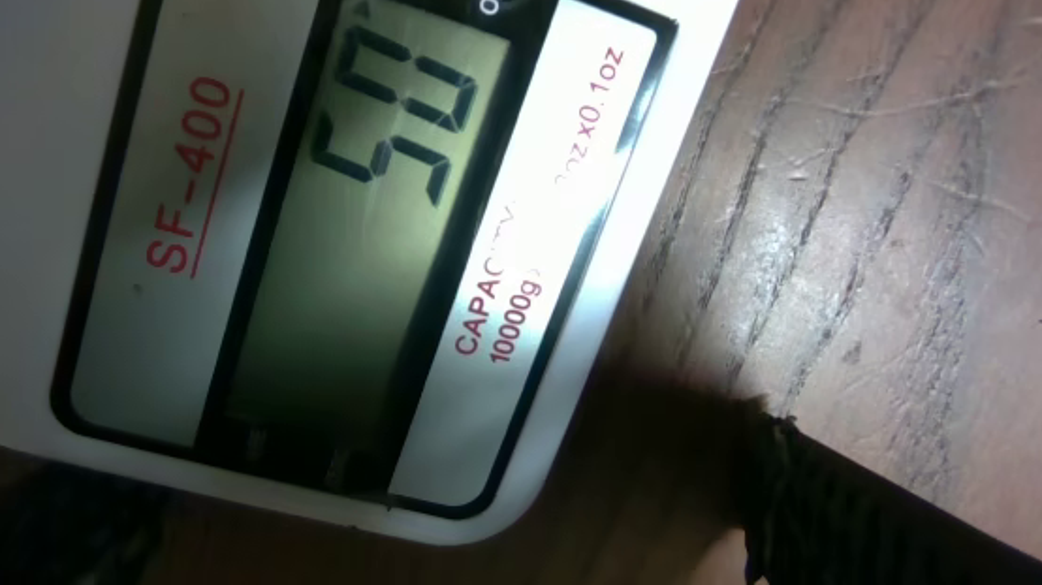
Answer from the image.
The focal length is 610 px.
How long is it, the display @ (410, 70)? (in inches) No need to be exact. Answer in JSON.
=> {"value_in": 2}
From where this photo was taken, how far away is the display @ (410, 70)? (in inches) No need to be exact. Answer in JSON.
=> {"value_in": 3}
